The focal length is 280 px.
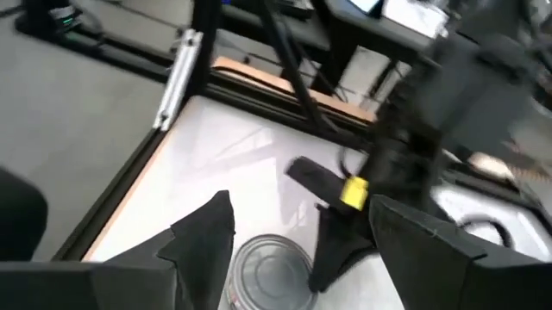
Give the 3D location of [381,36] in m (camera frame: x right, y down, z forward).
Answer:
(0.260, -0.308, 0.709)

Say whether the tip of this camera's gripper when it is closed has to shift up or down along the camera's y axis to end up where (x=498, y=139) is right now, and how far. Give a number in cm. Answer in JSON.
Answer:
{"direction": "up", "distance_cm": 3.0}

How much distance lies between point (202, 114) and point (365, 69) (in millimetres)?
520

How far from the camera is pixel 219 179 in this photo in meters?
0.365

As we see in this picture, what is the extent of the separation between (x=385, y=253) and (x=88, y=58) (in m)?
0.536

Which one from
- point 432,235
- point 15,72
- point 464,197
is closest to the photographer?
point 432,235

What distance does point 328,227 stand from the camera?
24.7 cm

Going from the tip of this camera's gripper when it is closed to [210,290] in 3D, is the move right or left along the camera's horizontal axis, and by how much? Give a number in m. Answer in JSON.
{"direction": "left", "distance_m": 0.031}

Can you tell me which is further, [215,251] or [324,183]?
[324,183]

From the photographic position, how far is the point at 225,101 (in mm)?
487

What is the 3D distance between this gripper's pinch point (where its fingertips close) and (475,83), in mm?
165

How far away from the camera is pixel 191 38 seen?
1.322ft

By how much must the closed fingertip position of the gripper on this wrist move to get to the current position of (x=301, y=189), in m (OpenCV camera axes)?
(0.020, 0.030, 0.292)

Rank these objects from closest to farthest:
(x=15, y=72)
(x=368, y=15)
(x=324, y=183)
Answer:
1. (x=324, y=183)
2. (x=15, y=72)
3. (x=368, y=15)

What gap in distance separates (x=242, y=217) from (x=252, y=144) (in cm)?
13.8

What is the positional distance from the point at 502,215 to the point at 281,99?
1.578 ft

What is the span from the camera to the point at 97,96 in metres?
0.398

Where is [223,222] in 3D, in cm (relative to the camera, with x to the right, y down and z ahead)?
(-1.8, 2.1, 8.9)

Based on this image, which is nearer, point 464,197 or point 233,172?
point 233,172

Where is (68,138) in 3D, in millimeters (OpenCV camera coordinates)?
(-255, -22, 330)

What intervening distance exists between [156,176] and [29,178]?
0.120 meters

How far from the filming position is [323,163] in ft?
1.519

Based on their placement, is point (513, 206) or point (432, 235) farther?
point (513, 206)

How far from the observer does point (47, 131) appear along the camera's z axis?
0.328 m

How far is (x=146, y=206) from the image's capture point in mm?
302

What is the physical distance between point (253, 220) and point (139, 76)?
12.66 inches

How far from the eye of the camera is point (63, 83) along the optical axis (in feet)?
1.289
